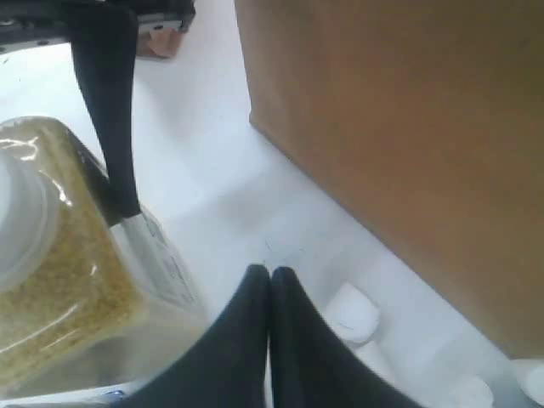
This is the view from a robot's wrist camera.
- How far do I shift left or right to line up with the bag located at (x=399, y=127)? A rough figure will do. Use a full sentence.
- The off-center distance of the bag located at (x=399, y=127) from the gripper centerline is 5 cm right.
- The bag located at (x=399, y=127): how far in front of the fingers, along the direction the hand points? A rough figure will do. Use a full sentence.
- The fingertips would draw even with the bag located at (x=399, y=127) after a forward move of 4 cm.
